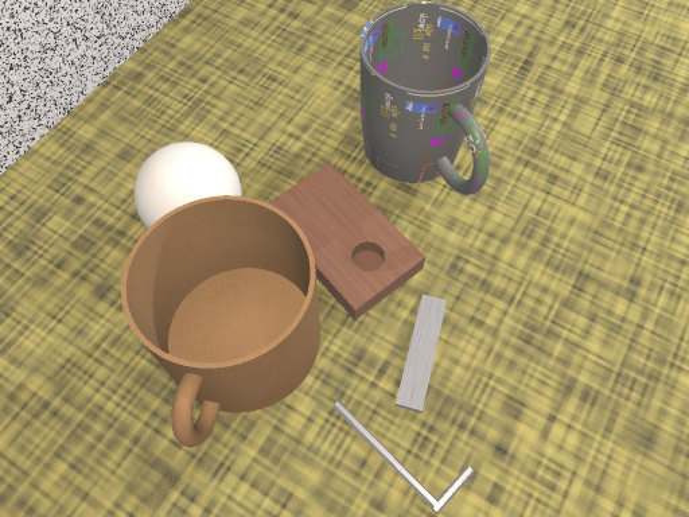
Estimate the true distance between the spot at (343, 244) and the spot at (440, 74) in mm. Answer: 145 millimeters
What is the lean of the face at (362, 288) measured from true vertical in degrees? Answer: 90°
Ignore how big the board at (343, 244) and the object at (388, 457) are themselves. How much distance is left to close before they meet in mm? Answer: 52 millimeters
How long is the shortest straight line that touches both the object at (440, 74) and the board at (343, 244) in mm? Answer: 27 millimeters
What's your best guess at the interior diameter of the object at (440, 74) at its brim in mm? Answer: 75 millimeters
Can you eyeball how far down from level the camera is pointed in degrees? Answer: 61°
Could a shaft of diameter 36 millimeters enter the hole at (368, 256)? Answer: no
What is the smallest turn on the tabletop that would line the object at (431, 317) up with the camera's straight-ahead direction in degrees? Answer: 16°
